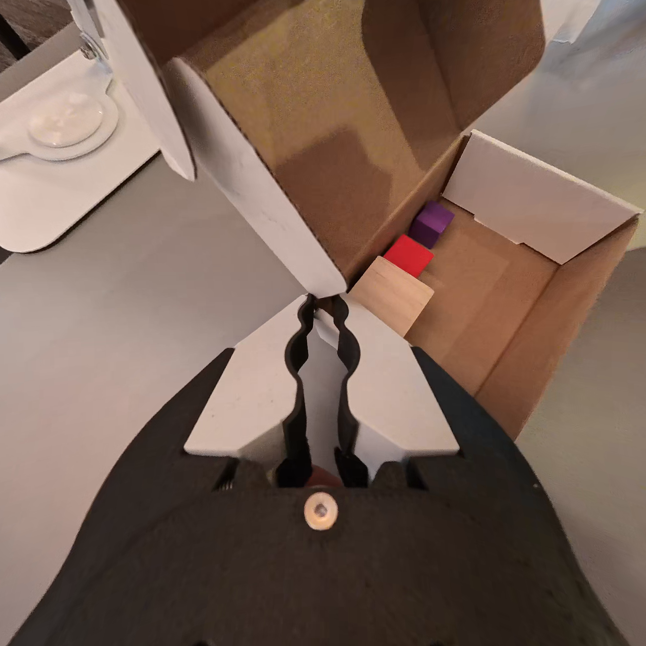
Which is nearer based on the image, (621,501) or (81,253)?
(621,501)

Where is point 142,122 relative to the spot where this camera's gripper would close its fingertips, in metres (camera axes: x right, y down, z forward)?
(-0.164, -0.166, 0.094)

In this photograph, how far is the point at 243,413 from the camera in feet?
0.235

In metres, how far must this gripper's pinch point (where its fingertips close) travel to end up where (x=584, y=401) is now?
0.179

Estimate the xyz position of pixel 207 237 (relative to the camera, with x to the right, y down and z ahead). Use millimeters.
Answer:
(-91, -67, 214)

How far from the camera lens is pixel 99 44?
245mm

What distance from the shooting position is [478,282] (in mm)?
194

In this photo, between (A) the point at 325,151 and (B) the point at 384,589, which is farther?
(A) the point at 325,151

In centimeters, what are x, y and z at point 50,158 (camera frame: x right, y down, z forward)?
(-23.0, -13.9, 22.9)

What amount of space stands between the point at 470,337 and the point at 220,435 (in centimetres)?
17.1

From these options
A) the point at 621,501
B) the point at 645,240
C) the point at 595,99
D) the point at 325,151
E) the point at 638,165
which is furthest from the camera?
the point at 595,99

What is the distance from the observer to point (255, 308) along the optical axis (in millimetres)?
195

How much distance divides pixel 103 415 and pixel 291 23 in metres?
0.228

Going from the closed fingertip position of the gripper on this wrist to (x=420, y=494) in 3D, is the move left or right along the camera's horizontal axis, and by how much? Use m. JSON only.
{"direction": "right", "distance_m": 0.018}

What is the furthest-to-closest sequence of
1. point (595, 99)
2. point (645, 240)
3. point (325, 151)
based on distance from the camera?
point (595, 99)
point (645, 240)
point (325, 151)

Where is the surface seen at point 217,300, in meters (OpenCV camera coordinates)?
(-0.077, -0.016, 0.198)

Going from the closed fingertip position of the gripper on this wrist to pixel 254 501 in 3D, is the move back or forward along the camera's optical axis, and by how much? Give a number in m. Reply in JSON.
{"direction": "back", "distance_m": 0.101}

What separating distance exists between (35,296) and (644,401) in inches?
16.64

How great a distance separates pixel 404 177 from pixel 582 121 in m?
0.230

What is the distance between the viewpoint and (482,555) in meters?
0.044

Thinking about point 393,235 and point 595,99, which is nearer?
point 393,235

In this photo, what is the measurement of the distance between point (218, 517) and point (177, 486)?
0.014 metres

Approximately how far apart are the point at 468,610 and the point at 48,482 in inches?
9.09

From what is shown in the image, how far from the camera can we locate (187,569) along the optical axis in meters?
0.043

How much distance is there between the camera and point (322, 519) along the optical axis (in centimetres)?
5.2

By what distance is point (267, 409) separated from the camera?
0.072m

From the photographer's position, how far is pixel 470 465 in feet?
0.197
